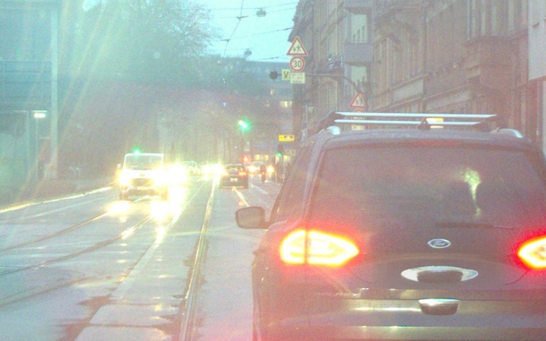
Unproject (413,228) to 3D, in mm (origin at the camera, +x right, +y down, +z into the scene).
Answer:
(716, 291, 9591)

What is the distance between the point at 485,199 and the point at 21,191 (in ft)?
182

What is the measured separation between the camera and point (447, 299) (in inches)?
377

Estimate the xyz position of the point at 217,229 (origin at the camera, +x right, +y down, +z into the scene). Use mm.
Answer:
(-280, 302, 9656)

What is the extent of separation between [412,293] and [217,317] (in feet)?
3.30

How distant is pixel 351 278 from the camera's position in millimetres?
9644

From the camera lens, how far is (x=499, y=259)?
9.58 m

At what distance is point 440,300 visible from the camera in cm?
956

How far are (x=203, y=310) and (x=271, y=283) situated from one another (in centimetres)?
38

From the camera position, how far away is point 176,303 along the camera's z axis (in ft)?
31.6

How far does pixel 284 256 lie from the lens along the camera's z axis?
31.6 feet

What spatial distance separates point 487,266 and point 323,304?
2.81 ft

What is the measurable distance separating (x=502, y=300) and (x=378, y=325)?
658mm

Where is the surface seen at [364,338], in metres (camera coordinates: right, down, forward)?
(0.47, 0.85, 9.61)

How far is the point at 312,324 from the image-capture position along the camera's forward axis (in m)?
9.59

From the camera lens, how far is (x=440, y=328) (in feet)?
31.3

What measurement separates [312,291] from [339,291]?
0.14 metres

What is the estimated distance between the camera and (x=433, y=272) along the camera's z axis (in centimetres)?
957
